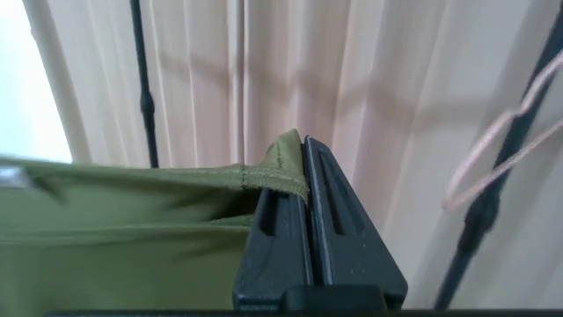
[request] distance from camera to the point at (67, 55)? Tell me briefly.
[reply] About 1.048 meters from the camera.
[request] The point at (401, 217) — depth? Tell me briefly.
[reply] About 0.755 meters.
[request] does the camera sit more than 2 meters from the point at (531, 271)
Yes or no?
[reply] No
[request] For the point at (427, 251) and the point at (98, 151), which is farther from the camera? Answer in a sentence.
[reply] The farther one is the point at (98, 151).
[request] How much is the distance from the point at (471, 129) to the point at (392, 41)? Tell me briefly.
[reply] Just about 0.246 meters.
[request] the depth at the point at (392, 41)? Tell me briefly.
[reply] 0.583 meters or so.
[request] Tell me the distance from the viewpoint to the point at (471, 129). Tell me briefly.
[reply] 0.589 meters from the camera.
